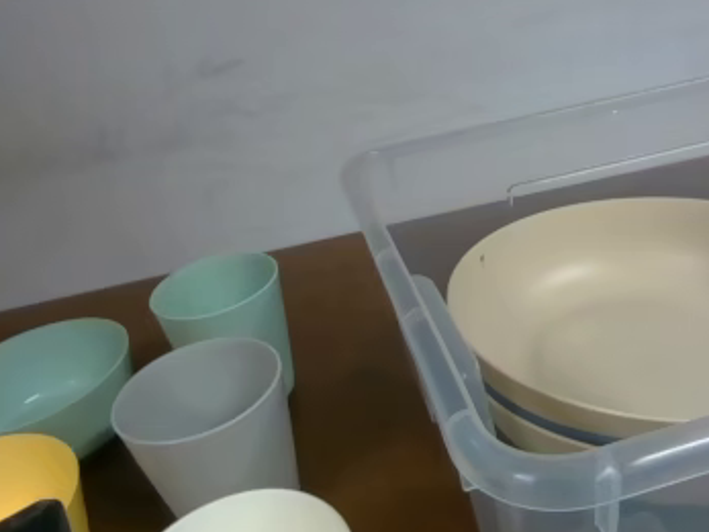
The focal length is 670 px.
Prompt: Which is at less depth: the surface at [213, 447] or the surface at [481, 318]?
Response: the surface at [213, 447]

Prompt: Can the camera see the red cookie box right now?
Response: no

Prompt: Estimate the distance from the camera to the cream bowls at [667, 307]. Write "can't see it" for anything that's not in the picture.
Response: 37.7 centimetres

